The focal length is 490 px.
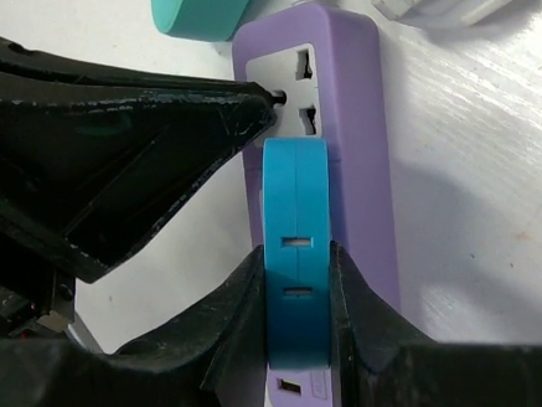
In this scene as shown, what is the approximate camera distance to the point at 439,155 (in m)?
0.166

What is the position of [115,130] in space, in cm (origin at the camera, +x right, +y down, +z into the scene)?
(-4.8, -2.3, 15.6)

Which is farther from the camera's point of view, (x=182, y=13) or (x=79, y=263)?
(x=182, y=13)

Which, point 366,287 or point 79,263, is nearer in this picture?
point 366,287

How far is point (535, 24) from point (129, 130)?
5.09 inches

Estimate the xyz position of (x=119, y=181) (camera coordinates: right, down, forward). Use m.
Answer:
(-0.049, -0.007, 0.164)

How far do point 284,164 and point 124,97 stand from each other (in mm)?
62

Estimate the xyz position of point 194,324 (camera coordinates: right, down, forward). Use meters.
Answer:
(-0.014, 0.022, 0.089)

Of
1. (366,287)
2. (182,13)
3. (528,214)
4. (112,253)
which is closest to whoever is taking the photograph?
(366,287)

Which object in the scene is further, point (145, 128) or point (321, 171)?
point (145, 128)

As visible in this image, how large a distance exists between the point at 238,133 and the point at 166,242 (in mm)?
133

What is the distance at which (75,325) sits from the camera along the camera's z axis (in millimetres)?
376

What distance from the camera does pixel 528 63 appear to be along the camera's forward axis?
0.467 feet

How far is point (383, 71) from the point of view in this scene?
177 millimetres

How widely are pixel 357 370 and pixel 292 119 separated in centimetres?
14.5

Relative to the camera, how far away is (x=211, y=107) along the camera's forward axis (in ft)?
0.540

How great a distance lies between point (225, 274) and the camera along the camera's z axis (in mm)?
256

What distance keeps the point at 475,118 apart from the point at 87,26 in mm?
258

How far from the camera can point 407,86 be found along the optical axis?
6.75 inches

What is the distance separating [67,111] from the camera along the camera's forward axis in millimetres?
144

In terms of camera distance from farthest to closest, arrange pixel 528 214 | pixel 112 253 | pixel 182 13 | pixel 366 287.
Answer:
pixel 182 13, pixel 112 253, pixel 528 214, pixel 366 287

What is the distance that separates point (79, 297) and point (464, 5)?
33.4 centimetres

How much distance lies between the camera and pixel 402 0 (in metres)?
0.133
